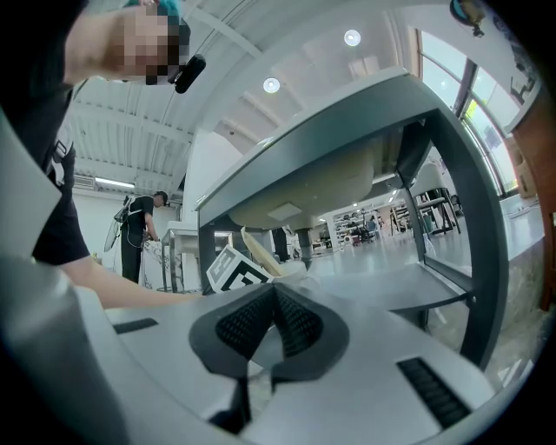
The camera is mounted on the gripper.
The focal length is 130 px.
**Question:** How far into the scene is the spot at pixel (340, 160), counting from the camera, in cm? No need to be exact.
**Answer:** approx. 20 centimeters

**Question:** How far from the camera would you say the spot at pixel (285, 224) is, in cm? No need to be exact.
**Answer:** approx. 40 centimeters

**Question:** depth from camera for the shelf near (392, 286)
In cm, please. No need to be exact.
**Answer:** approx. 24 centimeters

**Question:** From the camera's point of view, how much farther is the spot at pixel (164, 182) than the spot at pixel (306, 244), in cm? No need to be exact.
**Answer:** approx. 253 centimeters

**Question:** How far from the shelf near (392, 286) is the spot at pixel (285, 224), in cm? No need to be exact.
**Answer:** approx. 33 centimeters

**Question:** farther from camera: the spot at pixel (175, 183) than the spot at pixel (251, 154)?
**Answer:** yes

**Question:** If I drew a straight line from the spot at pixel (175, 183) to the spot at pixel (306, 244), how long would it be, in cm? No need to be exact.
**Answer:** approx. 400 centimeters

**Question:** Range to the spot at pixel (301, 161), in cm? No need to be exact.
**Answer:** approx. 18 centimeters

